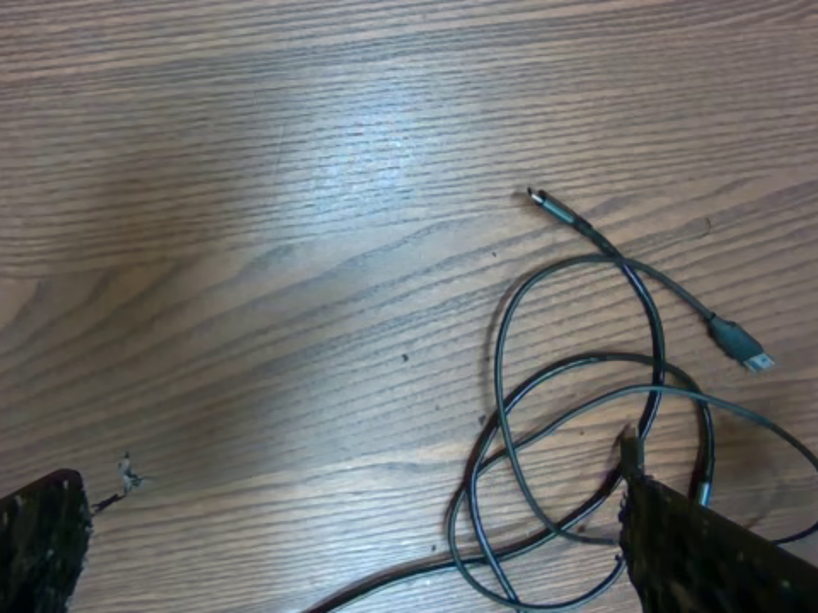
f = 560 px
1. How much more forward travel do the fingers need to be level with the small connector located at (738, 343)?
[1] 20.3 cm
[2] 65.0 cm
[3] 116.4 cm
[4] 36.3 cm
[1] 20.3 cm
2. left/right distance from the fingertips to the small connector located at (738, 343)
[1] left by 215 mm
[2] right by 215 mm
[2] right by 215 mm
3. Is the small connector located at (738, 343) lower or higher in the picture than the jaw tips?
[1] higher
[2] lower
[1] higher
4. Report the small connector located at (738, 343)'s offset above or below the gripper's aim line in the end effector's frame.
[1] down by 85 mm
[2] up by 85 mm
[1] down by 85 mm
